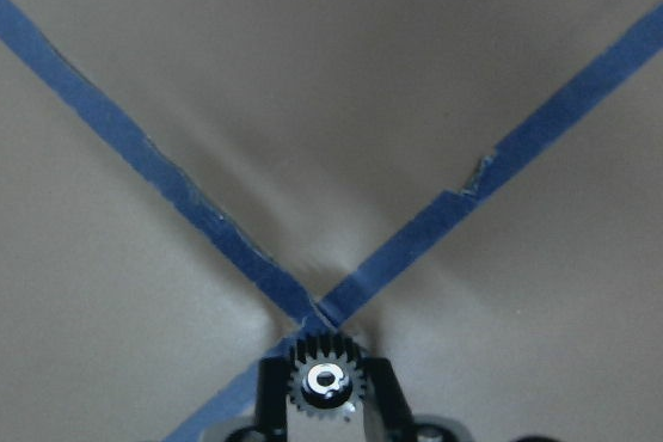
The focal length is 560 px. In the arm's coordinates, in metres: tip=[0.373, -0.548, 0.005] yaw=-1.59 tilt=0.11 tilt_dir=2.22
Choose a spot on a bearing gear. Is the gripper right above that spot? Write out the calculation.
Bearing gear: at (326, 384)
Spot straight below the gripper: (324, 393)
Gap right in the image: about 0.001 m
Gap up in the image: about 0.009 m
Image right, in the arm's axes = (cos(yaw), sin(yaw)) = (cos(-1.59), sin(-1.59)) = (-0.019, -1.000)
Image up, in the arm's axes = (-sin(yaw), cos(yaw)) = (1.000, -0.019)
Move = gap right * image right + gap up * image up = 0.001 * (-0.019, -1.000) + 0.009 * (1.000, -0.019) = (0.009, -0.001) m
Target = tip + move = (0.373, -0.548) + (0.009, -0.001) = (0.382, -0.549) m
Distance to move = sqrt(0.009^2 + (-0.001)^2) = 0.009 m
Lined up (within 0.02 m)? 0.009 < 0.02, so yes
